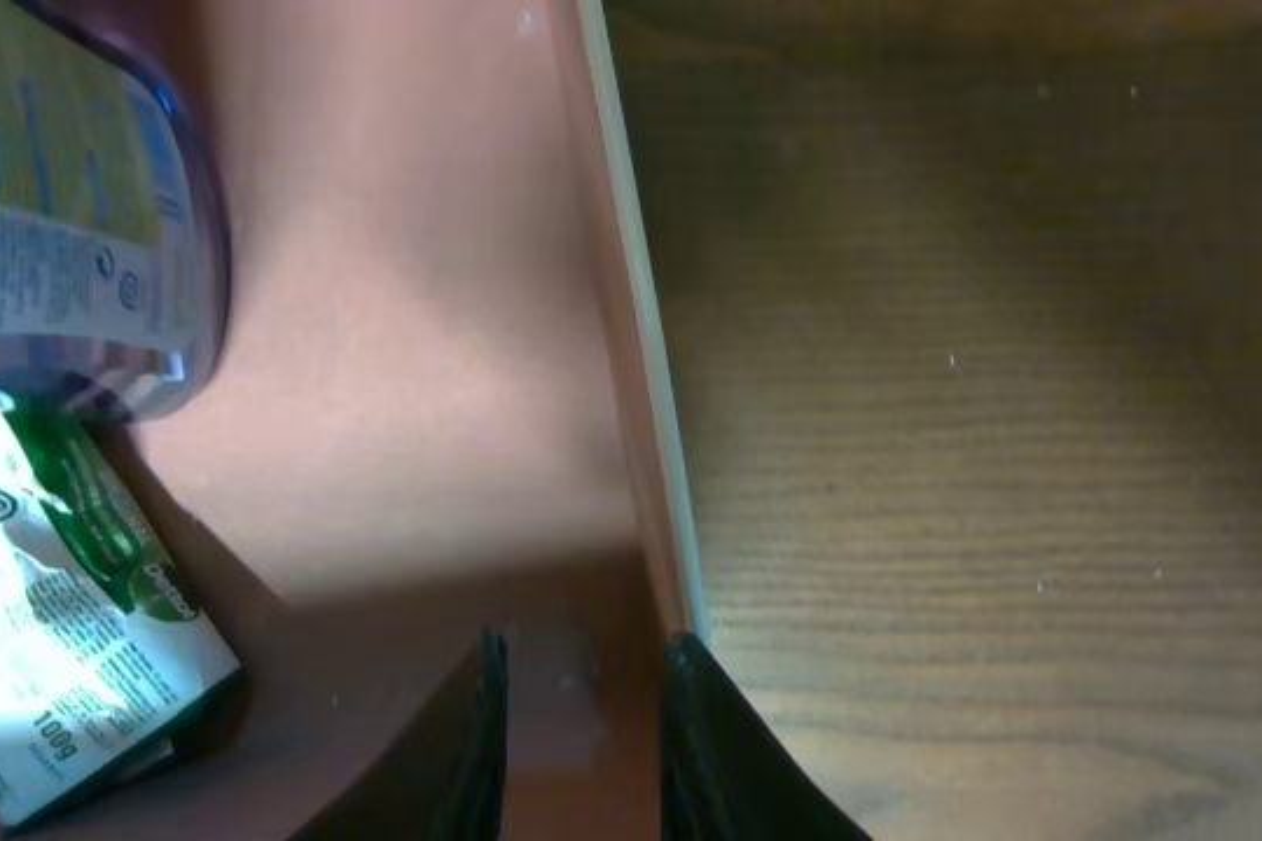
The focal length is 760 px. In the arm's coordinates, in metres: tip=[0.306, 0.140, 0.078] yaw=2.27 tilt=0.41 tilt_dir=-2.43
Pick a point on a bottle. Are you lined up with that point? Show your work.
Bottle: at (36, 241)
Going straight down, the gripper lands at: (585, 556)
Gap right in the picture ≈ -0.088 m
Gap up in the picture ≈ 0.061 m
Picture right, in the arm's axes = (cos(yaw), sin(yaw)) = (cos(2.27), sin(2.27)) = (-0.644, 0.765)
Picture up, in the arm's axes = (-sin(yaw), cos(yaw)) = (-0.765, -0.644)
Move = gap right * picture right + gap up * picture up = -0.088 * (-0.644, 0.765) + 0.061 * (-0.765, -0.644) = (0.010, -0.107) m
Goal = tip + move = (0.306, 0.140) + (0.010, -0.107) = (0.316, 0.033) m
Distance to move = sqrt(0.010^2 + (-0.107)^2) = 0.107 m
Lined up (within 0.02 m)? 0.107 >= 0.02, so no
